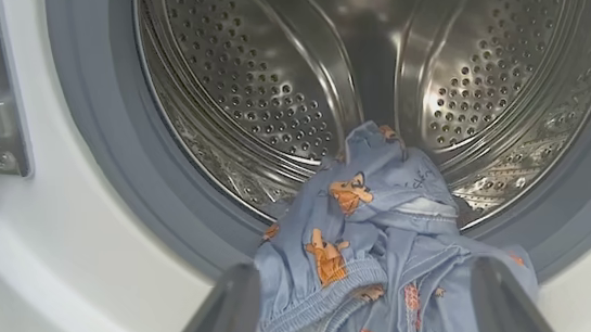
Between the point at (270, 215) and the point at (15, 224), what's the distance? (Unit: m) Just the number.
0.160
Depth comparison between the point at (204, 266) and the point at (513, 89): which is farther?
point at (513, 89)
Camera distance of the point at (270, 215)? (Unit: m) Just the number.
0.399
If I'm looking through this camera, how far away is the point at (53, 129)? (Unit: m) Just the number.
0.297
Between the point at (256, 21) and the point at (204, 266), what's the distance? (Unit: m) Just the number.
0.373
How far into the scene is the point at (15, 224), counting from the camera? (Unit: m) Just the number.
0.319
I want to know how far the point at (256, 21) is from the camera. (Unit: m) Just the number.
0.625
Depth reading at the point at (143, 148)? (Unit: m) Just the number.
0.301
